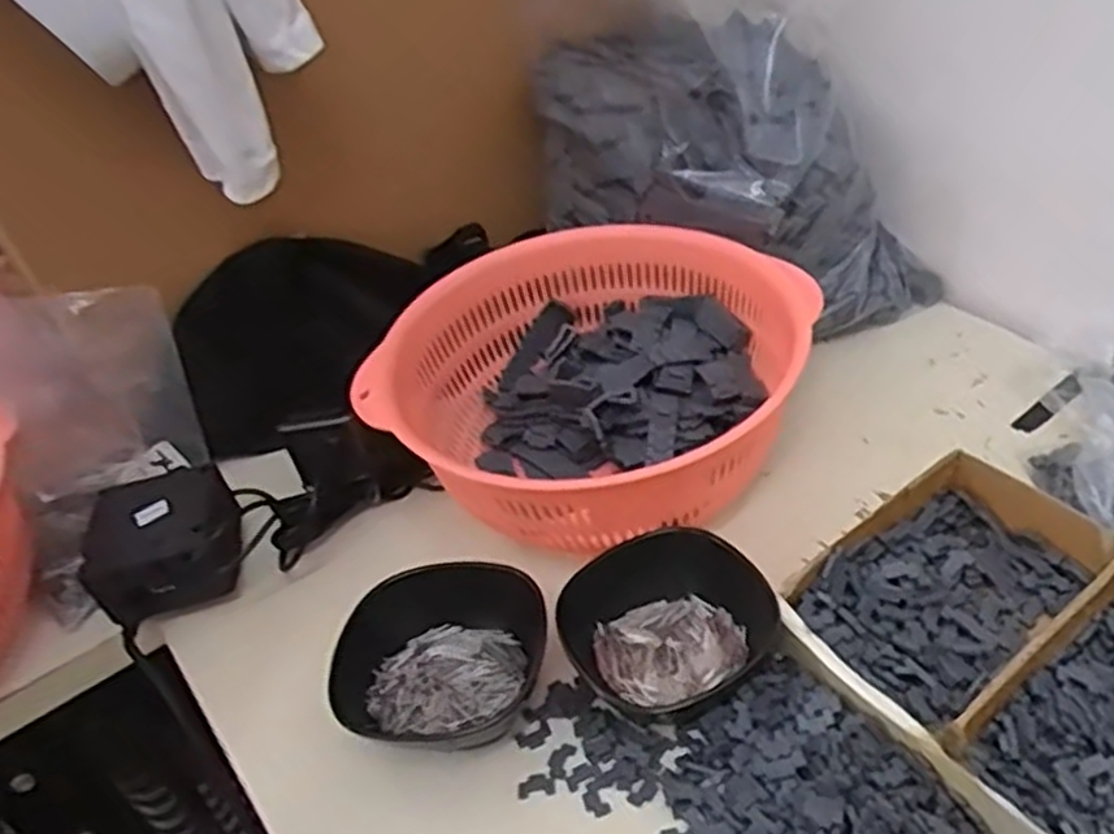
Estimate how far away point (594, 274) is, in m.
0.54
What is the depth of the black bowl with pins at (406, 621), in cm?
49.4
